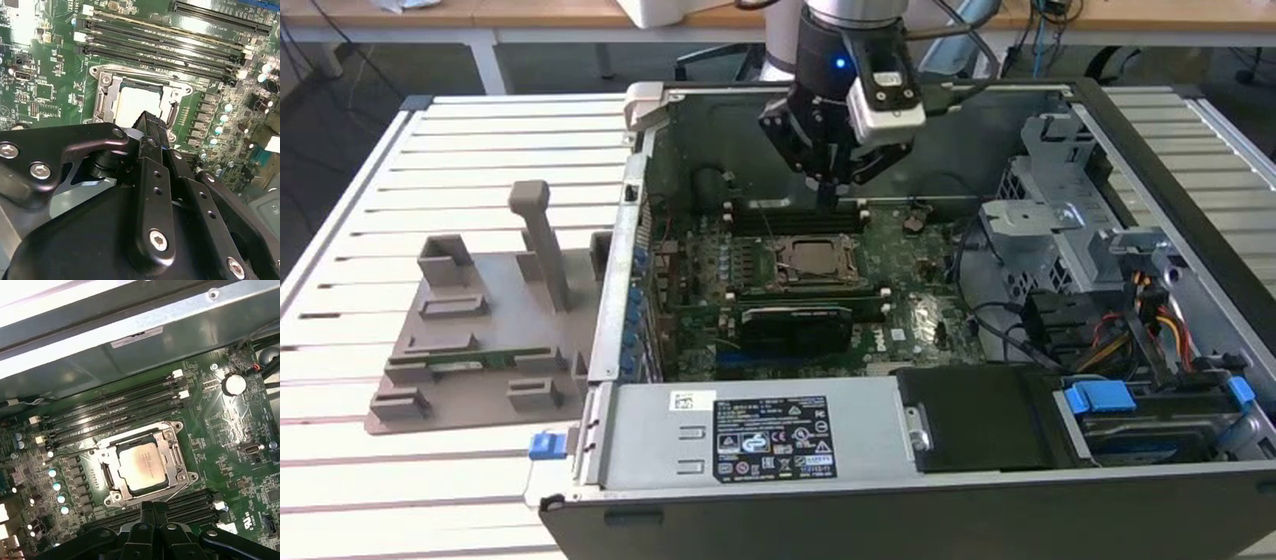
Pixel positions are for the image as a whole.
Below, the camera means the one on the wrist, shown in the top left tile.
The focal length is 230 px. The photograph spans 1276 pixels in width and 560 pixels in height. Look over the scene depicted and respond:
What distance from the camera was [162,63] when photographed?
0.218m

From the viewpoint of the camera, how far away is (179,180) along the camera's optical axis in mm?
107

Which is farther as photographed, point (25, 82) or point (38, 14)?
point (25, 82)

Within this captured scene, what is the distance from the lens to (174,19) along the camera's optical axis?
0.202m

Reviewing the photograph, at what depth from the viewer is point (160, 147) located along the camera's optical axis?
0.126 m

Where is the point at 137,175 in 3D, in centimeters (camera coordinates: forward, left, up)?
(9.4, 0.1, -1.4)

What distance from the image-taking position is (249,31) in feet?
0.678

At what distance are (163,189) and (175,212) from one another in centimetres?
1.1

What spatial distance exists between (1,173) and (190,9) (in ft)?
0.654

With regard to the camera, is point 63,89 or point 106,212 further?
point 63,89

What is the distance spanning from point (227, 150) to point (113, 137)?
8.01 inches

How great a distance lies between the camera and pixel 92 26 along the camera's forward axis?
19.4 cm

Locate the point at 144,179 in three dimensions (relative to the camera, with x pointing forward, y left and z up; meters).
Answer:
(0.088, -0.002, -0.015)

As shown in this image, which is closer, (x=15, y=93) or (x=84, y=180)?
(x=84, y=180)

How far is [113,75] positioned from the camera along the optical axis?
0.217 m

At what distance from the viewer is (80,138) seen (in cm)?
9.5

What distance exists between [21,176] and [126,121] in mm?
176
